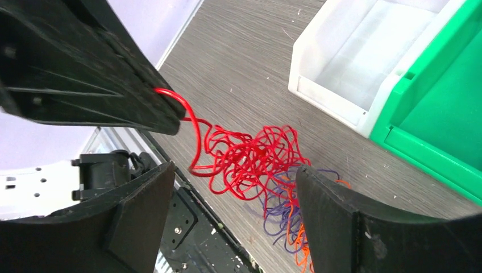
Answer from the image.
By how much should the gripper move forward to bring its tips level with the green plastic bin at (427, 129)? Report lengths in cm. 9.2 cm
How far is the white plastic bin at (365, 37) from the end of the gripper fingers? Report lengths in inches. 11.3 in
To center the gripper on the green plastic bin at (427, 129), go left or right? Right
